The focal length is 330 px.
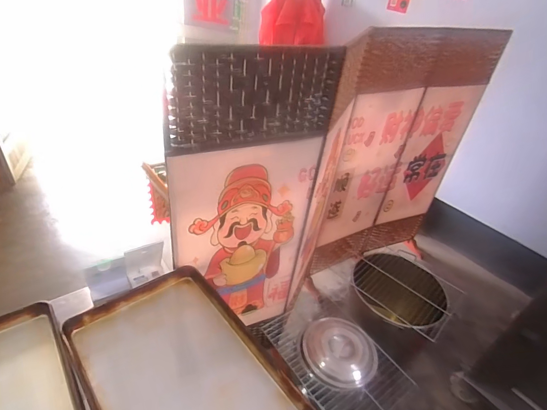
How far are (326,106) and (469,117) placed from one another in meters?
1.527

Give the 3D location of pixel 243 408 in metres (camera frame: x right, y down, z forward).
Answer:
(-0.075, 0.513, 0.840)

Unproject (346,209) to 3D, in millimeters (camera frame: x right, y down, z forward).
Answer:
(428, 27, 1975)

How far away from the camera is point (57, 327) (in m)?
0.881

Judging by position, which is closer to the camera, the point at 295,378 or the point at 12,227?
the point at 295,378

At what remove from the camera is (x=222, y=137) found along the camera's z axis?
906 mm

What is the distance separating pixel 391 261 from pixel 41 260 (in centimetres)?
211.7

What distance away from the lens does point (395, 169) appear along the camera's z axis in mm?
2007

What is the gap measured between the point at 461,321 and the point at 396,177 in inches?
39.10

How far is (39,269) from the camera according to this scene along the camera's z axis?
2035 mm

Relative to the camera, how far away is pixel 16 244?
2.165 metres

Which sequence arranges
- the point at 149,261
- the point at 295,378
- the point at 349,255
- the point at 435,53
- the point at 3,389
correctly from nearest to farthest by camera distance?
the point at 3,389 < the point at 149,261 < the point at 295,378 < the point at 435,53 < the point at 349,255

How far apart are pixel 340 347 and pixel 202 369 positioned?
0.730 meters

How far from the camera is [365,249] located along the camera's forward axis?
2.301 metres

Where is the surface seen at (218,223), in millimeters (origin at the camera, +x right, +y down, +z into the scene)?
(-181, 61, 1084)

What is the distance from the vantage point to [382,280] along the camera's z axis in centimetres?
175.4

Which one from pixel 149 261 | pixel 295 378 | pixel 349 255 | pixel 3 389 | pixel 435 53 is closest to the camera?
pixel 3 389

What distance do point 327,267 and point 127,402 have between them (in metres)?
1.527

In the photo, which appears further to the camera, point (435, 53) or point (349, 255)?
point (349, 255)

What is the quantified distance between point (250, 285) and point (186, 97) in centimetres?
83.0

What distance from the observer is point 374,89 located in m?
1.530

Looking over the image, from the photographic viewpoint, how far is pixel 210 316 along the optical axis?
1014mm

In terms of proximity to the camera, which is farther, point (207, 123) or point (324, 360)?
point (324, 360)
